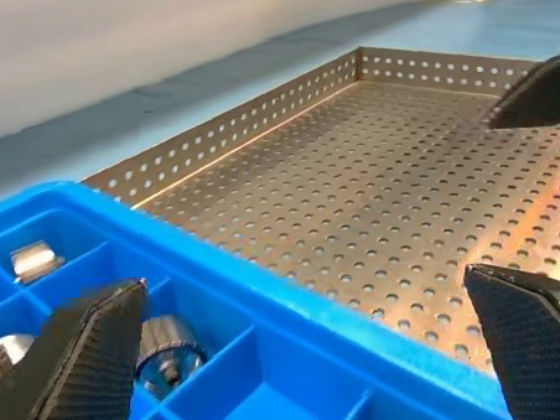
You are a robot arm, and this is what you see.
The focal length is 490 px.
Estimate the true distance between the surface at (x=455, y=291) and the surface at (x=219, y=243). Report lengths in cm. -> Around 15.0 cm
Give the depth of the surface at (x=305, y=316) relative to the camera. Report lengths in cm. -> Around 17.9 cm
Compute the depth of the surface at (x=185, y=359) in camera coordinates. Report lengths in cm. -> Around 20.2 cm
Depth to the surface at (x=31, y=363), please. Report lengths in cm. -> Around 6.8 cm
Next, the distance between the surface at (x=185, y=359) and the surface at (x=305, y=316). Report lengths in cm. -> Around 5.9 cm
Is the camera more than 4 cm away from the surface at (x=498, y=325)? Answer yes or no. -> Yes
